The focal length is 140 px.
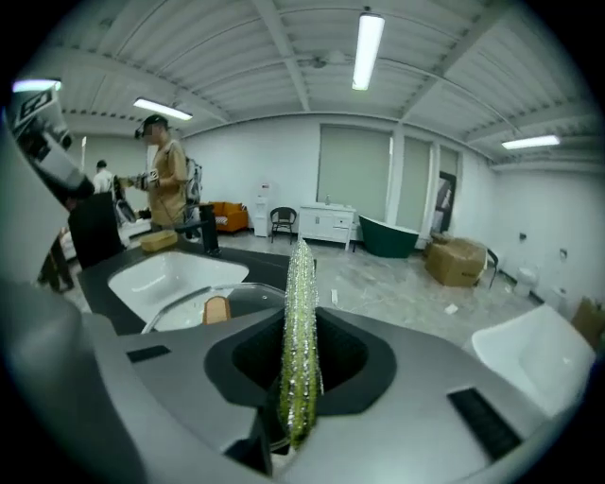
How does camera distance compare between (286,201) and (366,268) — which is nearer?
(366,268)

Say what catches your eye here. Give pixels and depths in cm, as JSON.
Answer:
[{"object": "lid", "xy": [179, 304], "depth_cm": 22.8}]

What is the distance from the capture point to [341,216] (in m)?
2.55

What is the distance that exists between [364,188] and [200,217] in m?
3.19

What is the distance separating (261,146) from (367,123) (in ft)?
8.01

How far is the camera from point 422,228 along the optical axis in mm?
2809

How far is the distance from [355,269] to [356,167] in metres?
2.22

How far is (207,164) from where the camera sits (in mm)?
3231

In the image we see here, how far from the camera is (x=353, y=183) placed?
293.0 centimetres

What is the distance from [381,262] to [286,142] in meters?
3.16

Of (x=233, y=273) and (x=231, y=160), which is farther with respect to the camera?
(x=231, y=160)

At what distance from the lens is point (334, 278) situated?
176.1 cm

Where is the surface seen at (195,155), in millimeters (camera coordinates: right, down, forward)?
(-3127, -2420, 3197)

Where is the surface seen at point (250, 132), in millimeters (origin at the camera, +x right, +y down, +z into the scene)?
(-1247, -2559, 2856)

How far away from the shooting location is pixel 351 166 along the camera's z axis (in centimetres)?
284.2

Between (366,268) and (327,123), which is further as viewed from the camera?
(327,123)

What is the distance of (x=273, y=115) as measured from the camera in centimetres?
253.0

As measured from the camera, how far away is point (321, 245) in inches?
114.72
